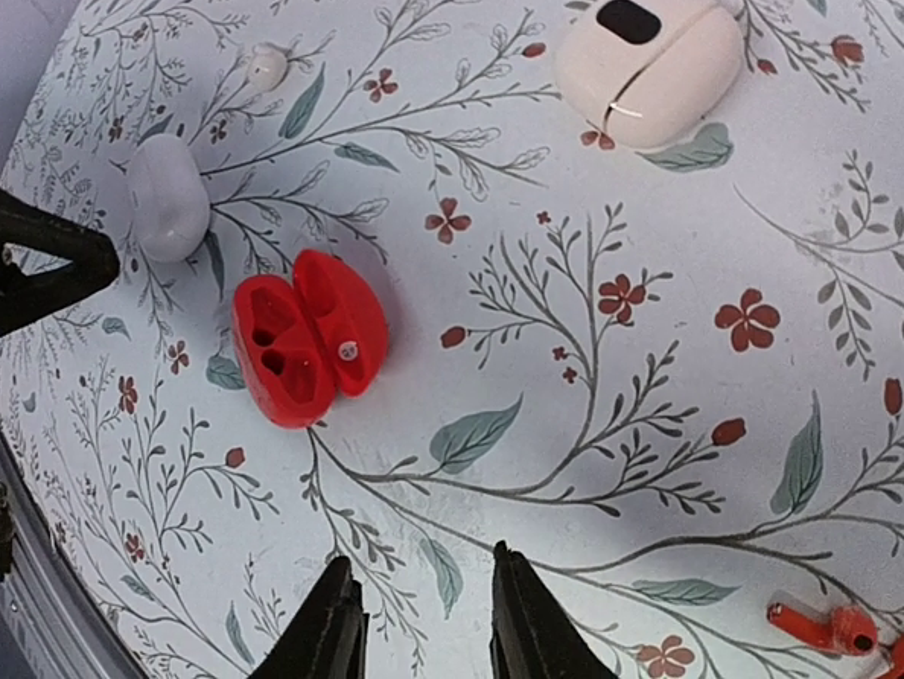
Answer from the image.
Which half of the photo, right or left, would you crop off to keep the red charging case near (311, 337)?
right
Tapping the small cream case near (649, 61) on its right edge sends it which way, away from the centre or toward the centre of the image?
toward the centre
